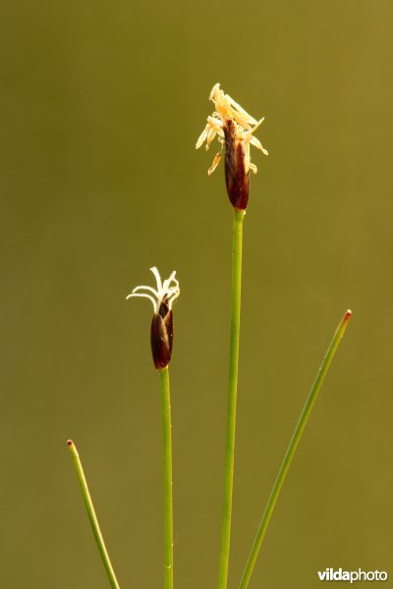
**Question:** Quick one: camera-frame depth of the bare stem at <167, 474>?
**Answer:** About 0.110 meters

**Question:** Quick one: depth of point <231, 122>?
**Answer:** About 0.122 meters

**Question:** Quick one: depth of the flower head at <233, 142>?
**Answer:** About 0.120 meters

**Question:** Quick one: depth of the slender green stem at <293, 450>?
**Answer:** About 0.114 meters

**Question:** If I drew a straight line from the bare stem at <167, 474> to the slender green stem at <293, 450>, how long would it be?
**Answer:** About 0.013 meters

